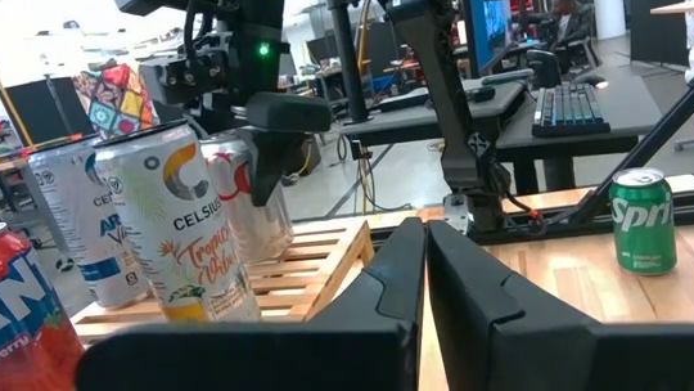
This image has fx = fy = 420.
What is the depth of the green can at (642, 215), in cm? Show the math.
Physical span ≈ 12.8 cm
Opposite edges: (638, 169), (648, 274)
Span in the image = √((648 - 638)² + (274 - 169)²) = 105 px
Distance from the camera = focal length · physical span / span in the image = 420 · 12.8 / 105 = 51.2 cm
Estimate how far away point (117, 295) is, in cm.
37.5
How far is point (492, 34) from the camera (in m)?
1.13
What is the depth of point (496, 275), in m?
0.07
